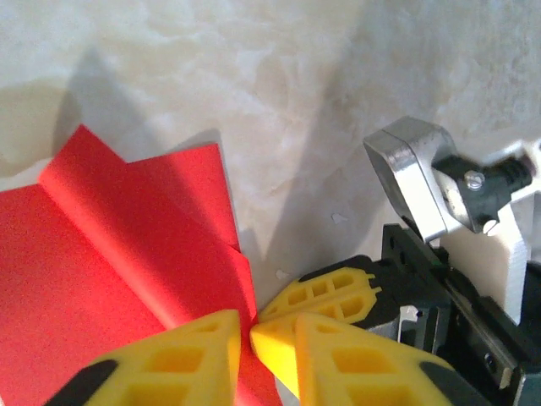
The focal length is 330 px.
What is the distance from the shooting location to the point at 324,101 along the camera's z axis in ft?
0.61

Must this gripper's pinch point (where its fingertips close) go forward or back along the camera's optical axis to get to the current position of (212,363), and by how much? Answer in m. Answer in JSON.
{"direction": "back", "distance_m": 0.029}

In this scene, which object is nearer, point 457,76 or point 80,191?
point 80,191

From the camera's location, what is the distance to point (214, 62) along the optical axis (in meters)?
0.14

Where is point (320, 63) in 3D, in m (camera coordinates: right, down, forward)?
(0.031, -0.078, 0.182)

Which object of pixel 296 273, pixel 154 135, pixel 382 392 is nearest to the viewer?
pixel 382 392

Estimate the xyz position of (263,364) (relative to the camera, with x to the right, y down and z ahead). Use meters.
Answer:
(-0.001, 0.081, 0.168)

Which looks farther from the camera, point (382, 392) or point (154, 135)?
point (154, 135)

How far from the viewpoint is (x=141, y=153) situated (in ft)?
0.42

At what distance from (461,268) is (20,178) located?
176 mm

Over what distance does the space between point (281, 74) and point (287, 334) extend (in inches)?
4.86

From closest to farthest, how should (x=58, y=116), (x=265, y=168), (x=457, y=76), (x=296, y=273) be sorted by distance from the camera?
(x=58, y=116), (x=265, y=168), (x=296, y=273), (x=457, y=76)

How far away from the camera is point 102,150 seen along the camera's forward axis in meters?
0.12

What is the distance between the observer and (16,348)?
0.353 feet

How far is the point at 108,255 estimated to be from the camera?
0.12 m

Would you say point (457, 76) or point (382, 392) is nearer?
point (382, 392)

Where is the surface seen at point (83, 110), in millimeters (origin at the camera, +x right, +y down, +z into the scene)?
(-62, -33, 113)

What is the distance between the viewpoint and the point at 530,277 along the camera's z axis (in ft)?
0.48

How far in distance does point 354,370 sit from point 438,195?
72 mm

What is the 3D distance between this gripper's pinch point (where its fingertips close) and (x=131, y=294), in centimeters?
6.4

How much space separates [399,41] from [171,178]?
0.19 metres

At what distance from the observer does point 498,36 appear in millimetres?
339

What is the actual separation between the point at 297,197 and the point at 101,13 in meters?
0.12

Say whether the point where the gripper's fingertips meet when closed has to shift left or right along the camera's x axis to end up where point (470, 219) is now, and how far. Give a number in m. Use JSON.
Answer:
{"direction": "right", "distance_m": 0.069}

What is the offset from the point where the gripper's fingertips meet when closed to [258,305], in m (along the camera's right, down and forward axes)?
(-0.004, 0.017, 0.077)

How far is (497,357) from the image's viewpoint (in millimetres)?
113

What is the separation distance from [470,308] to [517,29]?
0.40 metres
